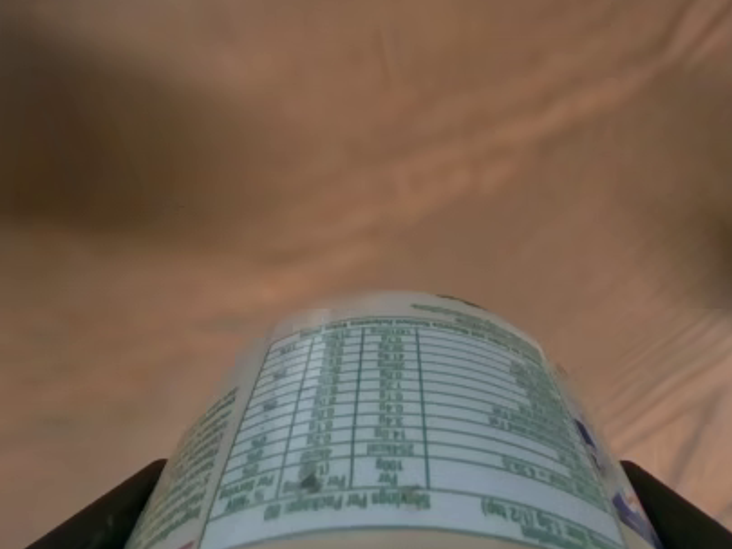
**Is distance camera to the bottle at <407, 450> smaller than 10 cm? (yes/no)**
Yes.

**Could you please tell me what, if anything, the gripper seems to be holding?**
It seems to be holding a rounded white container with a printed label between its dark fingers.

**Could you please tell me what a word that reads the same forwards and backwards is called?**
It is called a palindrome.

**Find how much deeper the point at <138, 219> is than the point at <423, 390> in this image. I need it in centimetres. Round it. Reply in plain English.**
The distance from the camera to the point at <138, 219> minus the distance to the point at <423, 390> comes out to 19 cm.

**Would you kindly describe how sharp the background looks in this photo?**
The background looks soft and blurry, with little fine detail.

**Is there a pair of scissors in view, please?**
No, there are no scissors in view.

